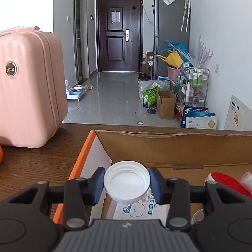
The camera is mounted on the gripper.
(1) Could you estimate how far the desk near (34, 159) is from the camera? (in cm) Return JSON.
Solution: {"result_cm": 31}
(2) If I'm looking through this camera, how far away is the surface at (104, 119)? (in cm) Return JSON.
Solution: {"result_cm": 217}
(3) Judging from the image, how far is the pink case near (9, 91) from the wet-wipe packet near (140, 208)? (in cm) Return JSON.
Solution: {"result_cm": 28}
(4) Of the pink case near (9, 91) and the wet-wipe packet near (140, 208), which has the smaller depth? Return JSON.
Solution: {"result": "wet-wipe packet"}
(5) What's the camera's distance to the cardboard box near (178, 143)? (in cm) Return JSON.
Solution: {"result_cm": 27}
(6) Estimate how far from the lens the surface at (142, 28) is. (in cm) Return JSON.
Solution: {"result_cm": 388}
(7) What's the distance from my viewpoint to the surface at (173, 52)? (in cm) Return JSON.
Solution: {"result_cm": 226}
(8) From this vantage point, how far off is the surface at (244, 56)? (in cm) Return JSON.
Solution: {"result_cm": 98}
